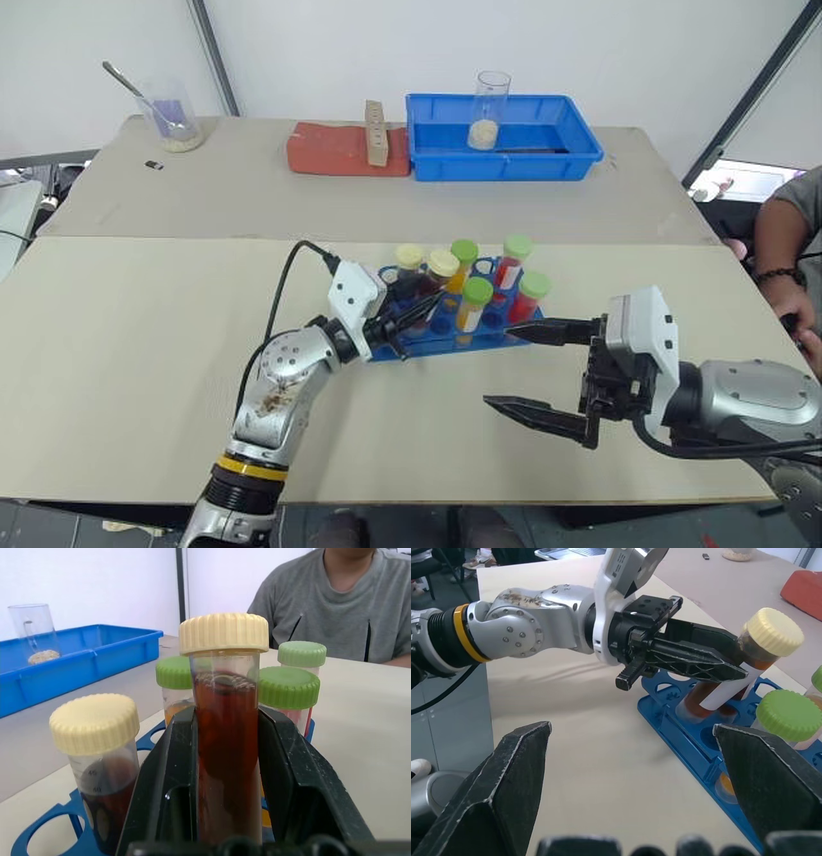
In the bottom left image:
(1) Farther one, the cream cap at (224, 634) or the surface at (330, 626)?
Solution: the surface at (330, 626)
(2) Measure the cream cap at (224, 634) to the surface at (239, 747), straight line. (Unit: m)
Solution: 0.038 metres
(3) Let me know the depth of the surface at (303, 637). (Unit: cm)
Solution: 77.8 centimetres
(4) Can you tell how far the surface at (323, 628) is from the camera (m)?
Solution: 0.738 metres
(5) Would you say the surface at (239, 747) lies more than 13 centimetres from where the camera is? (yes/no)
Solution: no
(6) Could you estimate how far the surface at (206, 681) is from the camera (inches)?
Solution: 3.3 inches
